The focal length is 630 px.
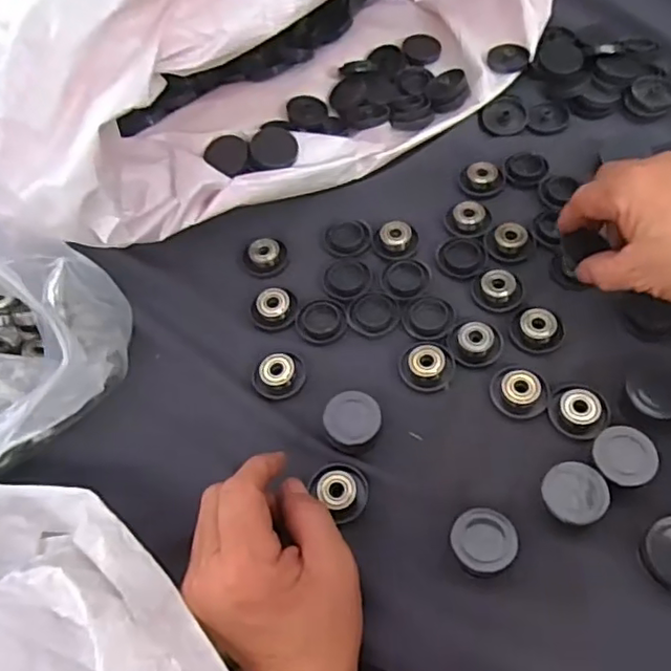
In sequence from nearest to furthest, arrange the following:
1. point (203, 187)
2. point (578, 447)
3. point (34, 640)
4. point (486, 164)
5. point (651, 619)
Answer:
1. point (34, 640)
2. point (651, 619)
3. point (578, 447)
4. point (203, 187)
5. point (486, 164)

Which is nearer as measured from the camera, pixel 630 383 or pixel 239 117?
pixel 630 383

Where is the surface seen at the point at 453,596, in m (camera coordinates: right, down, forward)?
(0.060, 0.131, 0.320)

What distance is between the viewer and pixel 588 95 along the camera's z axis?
1.622 ft

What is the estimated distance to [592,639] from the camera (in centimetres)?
31.6

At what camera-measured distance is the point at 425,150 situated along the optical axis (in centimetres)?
48.4

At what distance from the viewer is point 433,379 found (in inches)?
15.31

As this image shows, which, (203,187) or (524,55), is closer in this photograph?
(203,187)

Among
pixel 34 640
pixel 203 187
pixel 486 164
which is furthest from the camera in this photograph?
pixel 486 164

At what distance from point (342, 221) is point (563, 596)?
276 millimetres

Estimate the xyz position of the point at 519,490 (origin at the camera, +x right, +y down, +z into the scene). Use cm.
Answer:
(10.2, 8.6, 35.1)

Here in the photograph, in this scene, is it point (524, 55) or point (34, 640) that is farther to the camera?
point (524, 55)

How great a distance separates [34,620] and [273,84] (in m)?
0.423

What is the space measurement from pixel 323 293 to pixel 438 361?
0.306ft

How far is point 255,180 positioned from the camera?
42.3 cm

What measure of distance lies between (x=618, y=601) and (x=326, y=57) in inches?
17.95

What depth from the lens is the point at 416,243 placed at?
1.445 feet

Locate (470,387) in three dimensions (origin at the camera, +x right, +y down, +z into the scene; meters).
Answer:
(0.081, 0.031, 0.384)

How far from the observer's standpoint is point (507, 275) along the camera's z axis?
16.18 inches

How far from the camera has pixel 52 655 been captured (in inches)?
11.06

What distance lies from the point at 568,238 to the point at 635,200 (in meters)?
0.082

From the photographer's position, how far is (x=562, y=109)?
495 millimetres
